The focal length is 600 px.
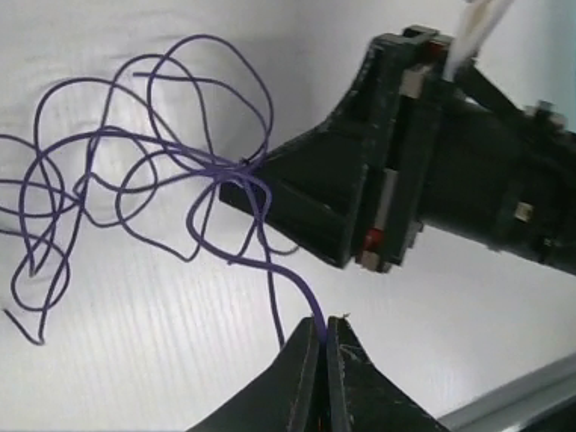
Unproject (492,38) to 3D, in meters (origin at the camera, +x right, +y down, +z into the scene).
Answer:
(0.136, -0.118, 0.394)

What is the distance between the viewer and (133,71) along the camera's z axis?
30.4cm

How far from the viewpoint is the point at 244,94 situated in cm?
32.9

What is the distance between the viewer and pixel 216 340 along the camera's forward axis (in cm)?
34.5

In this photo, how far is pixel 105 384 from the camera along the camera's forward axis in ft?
1.054

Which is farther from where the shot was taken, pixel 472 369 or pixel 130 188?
pixel 472 369

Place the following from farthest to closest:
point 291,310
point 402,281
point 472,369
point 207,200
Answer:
1. point 472,369
2. point 402,281
3. point 291,310
4. point 207,200

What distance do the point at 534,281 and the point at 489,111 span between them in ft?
0.857

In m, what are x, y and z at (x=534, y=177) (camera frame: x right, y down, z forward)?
(0.095, -0.015, 0.225)

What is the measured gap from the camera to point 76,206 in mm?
302

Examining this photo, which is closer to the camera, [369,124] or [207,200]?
[369,124]

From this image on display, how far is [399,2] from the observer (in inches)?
14.23

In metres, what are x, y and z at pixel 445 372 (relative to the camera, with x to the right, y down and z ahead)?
(0.117, 0.116, 0.426)

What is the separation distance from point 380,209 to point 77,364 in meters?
0.182

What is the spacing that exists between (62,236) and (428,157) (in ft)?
0.603

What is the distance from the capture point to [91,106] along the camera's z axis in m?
0.299

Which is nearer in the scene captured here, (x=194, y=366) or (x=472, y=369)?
(x=194, y=366)

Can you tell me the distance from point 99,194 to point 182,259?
5.5cm

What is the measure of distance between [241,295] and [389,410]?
0.267 m

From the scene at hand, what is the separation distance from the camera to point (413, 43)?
226mm

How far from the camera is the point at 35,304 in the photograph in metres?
0.301

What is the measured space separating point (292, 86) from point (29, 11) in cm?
13.4

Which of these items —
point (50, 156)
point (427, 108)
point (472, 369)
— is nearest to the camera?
point (427, 108)
